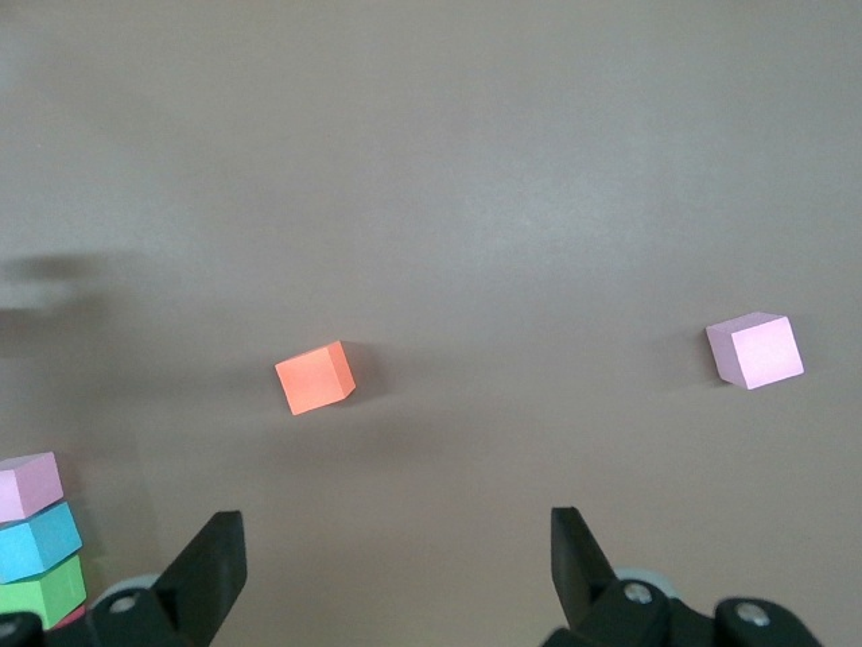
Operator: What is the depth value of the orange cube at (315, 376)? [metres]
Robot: roughly 0.560 metres
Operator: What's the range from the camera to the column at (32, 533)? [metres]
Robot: roughly 0.603 metres
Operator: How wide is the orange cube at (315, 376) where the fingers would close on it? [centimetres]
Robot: roughly 7.5 centimetres
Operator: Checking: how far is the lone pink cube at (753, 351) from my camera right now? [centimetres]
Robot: roughly 52.7 centimetres
